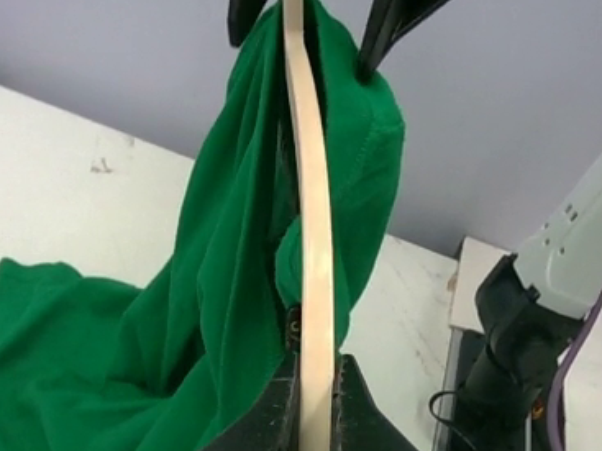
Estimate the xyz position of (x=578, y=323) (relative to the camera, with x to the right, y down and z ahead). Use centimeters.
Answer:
(21.8, 7.7, 48.2)

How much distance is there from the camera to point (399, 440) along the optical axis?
3.65 inches

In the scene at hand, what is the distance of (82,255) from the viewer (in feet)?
2.108

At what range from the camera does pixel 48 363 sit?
0.493m

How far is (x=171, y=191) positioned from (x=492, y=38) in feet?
1.338

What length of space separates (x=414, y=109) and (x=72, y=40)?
0.454 metres

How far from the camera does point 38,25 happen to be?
88.8 centimetres

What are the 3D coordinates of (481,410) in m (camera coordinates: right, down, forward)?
(0.162, 0.166, 0.551)

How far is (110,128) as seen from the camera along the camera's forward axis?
86.4cm

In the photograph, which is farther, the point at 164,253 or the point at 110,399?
the point at 164,253

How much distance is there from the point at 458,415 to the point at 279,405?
1.601ft

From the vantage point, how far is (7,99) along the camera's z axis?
86.1cm

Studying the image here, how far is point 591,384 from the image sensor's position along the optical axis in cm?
65.3

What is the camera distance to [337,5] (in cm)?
76.7

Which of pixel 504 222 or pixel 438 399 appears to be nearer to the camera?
pixel 438 399

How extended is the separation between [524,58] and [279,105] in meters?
0.570

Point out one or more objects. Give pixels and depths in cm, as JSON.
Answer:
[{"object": "table", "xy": [112, 207], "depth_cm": 71.9}]

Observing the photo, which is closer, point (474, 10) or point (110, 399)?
point (110, 399)
